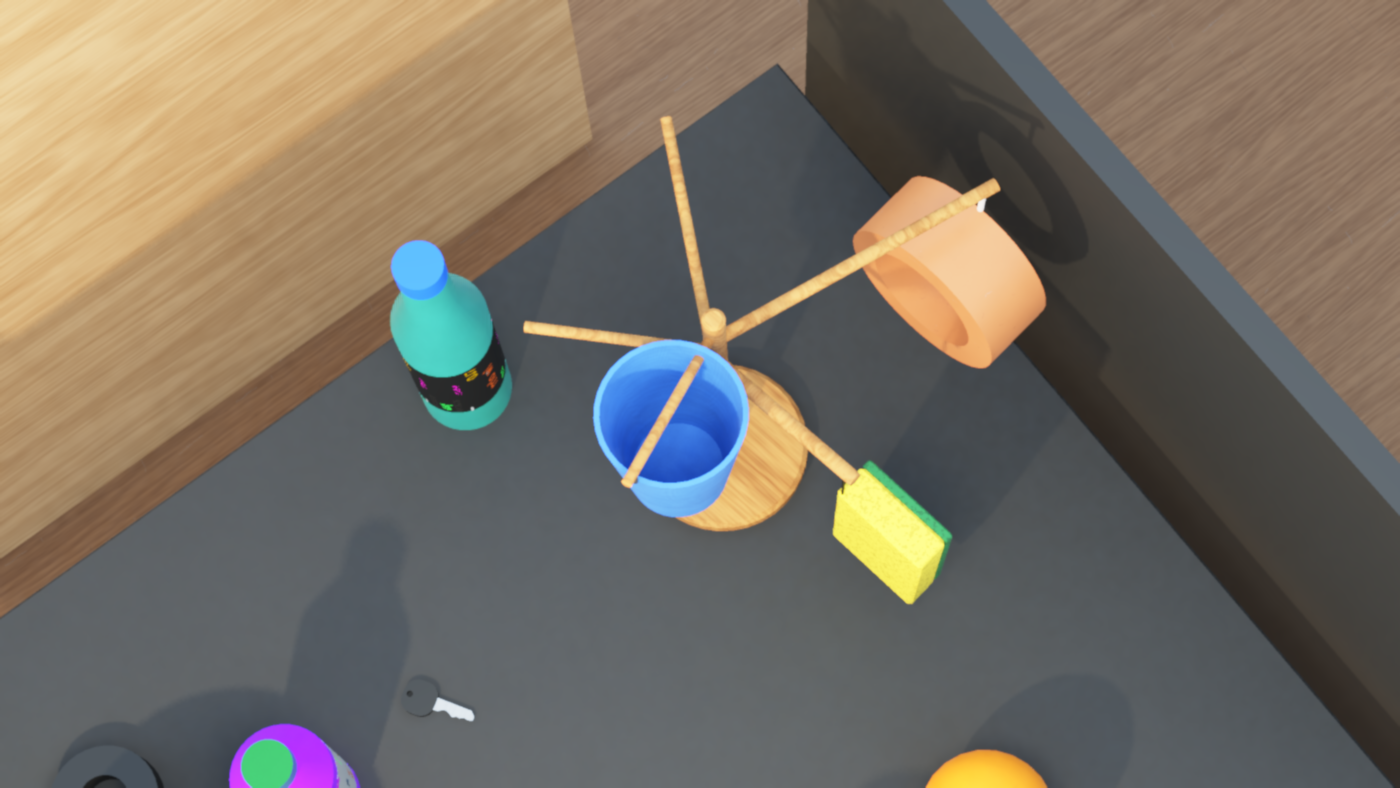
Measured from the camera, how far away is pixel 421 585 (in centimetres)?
155.3

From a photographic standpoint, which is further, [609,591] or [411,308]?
[609,591]

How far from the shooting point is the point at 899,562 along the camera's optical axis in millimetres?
1427

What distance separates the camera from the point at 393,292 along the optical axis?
2385 mm

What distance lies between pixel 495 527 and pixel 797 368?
0.225m

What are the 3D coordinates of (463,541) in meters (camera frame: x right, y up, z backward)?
(-0.154, -0.096, -1.561)

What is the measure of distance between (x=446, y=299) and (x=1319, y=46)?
4.352ft

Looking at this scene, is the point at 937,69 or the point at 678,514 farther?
the point at 937,69

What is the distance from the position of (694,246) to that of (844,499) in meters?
0.177

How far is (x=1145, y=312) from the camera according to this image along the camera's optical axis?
1.451 m

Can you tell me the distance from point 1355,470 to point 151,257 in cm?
108.5

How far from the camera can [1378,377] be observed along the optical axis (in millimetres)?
2329

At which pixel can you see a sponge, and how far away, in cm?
(891, 533), 140.6 cm

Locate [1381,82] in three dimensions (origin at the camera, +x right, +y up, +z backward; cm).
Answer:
(68.8, 31.4, -242.1)

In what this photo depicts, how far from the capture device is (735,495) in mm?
1551

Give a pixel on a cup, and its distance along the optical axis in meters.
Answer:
[688,431], 1.422 meters

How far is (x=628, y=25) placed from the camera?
8.086ft

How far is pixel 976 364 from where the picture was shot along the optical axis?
4.766 feet
